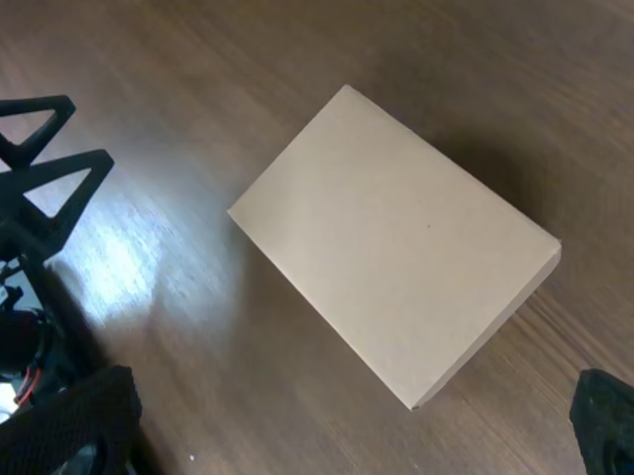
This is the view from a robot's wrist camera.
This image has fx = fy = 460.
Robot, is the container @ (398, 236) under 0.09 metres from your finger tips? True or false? False.
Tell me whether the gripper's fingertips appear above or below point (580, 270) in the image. Below.
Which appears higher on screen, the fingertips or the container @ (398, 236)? The container @ (398, 236).
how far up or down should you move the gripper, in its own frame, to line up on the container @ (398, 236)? 0.064 metres down.
